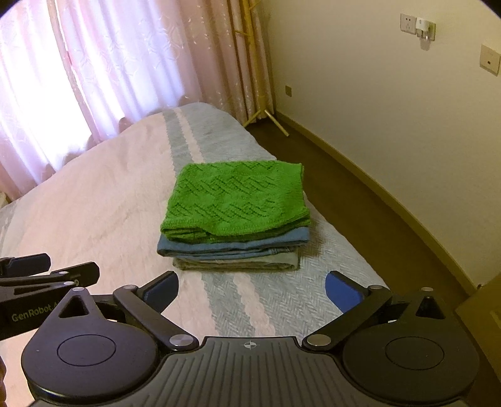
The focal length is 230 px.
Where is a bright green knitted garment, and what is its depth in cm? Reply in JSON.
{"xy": [228, 201], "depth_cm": 50.5}
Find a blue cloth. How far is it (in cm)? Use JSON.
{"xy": [227, 250], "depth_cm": 48.1}
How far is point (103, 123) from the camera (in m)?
1.443
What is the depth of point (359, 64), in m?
0.902
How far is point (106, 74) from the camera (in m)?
1.225
